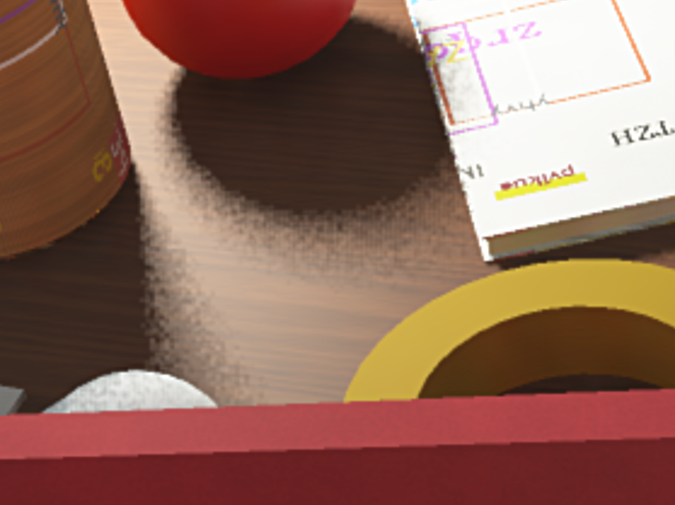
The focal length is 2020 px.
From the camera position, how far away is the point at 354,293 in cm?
58.5

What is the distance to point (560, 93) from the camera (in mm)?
627

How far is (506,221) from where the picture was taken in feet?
1.914

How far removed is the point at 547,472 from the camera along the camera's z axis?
289mm

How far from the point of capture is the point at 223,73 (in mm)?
660
